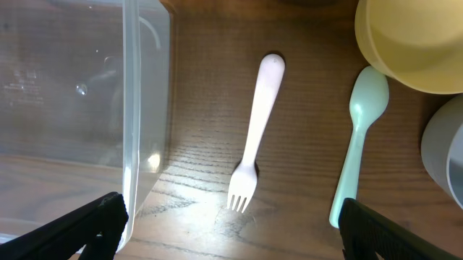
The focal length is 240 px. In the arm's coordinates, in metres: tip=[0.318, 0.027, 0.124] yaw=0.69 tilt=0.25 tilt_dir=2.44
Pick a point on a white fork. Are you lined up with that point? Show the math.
White fork: at (252, 137)
Where the gripper would land: (236, 139)
Gap right in the image ~ 0.015 m
Gap up in the image ~ 0.003 m
Image right, in the arm's axes = (cos(yaw), sin(yaw)) = (cos(0.69), sin(0.69)) = (0.771, 0.637)
Image up, in the arm's axes = (-sin(yaw), cos(yaw)) = (-0.637, 0.771)
Move = gap right * image right + gap up * image up = 0.015 * (0.771, 0.637) + 0.003 * (-0.637, 0.771) = (0.010, 0.012) m
Target = tip + move = (0.318, 0.027) + (0.010, 0.012) = (0.328, 0.039) m
Distance to move = sqrt(0.010**2 + 0.012**2) = 0.016 m
Lined up (within 0.02 m)? 0.016 < 0.02, so yes
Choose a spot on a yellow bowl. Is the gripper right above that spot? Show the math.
Yellow bowl: at (412, 43)
Where the gripper would land: (236, 139)
Gap right in the image ~ 0.151 m
Gap up in the image ~ 0.088 m
Image right, in the arm's axes = (cos(yaw), sin(yaw)) = (cos(0.69), sin(0.69)) = (0.771, 0.637)
Image up, in the arm's axes = (-sin(yaw), cos(yaw)) = (-0.637, 0.771)
Move = gap right * image right + gap up * image up = 0.151 * (0.771, 0.637) + 0.088 * (-0.637, 0.771) = (0.060, 0.164) m
Target = tip + move = (0.318, 0.027) + (0.060, 0.164) = (0.378, 0.191) m
Distance to move = sqrt(0.060**2 + 0.164**2) = 0.175 m
Lined up (within 0.02 m)? 0.175 >= 0.02, so no
